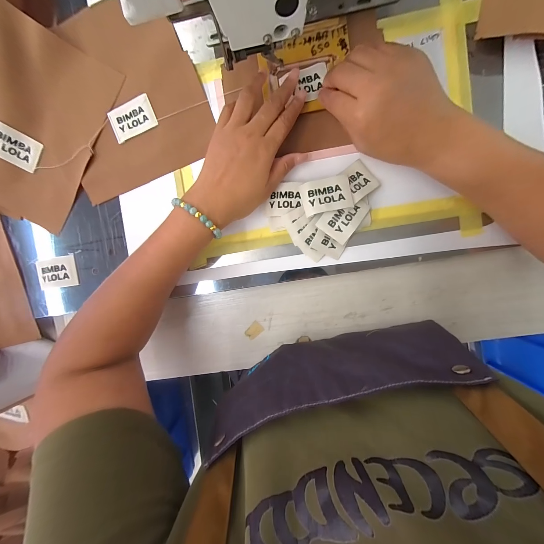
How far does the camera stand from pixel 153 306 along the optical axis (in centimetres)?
26.3

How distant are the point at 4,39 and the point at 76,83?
86 mm

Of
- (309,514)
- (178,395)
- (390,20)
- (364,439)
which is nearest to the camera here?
(309,514)

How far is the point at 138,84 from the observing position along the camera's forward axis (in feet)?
0.97

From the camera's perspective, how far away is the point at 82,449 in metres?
0.19

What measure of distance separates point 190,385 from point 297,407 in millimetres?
504

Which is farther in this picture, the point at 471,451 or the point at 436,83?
the point at 436,83

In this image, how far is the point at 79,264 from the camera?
31.8 cm

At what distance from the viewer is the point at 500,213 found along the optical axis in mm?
245

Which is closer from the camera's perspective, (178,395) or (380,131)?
(380,131)

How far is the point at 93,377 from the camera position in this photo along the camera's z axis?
228mm

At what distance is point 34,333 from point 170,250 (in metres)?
0.29

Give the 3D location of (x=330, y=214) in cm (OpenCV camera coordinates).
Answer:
(6.8, -6.6, 27.4)

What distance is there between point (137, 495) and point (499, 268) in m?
0.44

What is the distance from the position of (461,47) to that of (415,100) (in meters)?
0.14

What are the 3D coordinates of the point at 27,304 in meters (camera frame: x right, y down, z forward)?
(-0.347, 0.046, 0.335)

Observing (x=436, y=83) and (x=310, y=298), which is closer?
(x=436, y=83)

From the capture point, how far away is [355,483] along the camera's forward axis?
157 millimetres

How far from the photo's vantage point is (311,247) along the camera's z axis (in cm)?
28.7

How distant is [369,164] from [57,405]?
0.41 m

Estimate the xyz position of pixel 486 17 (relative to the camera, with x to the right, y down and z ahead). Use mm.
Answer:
(230, -272, 253)

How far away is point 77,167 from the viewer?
1.018 ft

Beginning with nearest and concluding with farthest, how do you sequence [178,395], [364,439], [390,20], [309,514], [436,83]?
[309,514] → [364,439] → [436,83] → [390,20] → [178,395]
